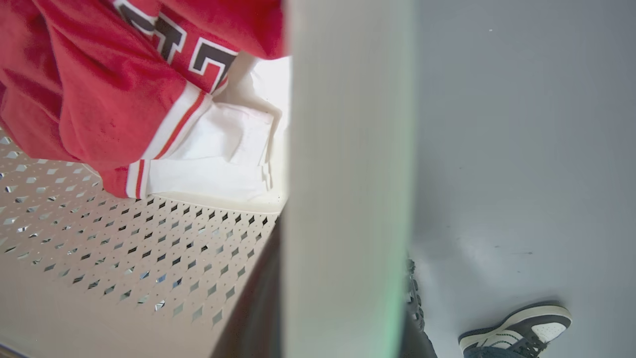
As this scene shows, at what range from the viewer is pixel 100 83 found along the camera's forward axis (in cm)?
18.3

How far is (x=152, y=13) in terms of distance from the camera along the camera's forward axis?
18.0 cm

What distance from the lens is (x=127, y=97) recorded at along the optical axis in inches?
7.61

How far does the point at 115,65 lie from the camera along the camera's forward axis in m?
0.186

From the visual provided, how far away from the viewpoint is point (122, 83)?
19.0 cm

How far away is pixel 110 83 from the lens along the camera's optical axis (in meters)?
0.185

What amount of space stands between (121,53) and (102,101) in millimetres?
41

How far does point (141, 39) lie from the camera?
0.187 meters

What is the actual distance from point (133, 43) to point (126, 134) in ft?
0.243

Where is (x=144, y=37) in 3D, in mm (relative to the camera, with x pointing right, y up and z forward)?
(-137, 112, 190)

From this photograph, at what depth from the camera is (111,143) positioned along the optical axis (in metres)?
0.207

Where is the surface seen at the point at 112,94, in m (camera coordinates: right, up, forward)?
(-0.161, 0.066, 0.189)

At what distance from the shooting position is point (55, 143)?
0.198 meters

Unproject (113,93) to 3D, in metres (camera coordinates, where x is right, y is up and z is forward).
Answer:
(-0.160, 0.066, 0.189)

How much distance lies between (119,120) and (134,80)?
0.120 ft
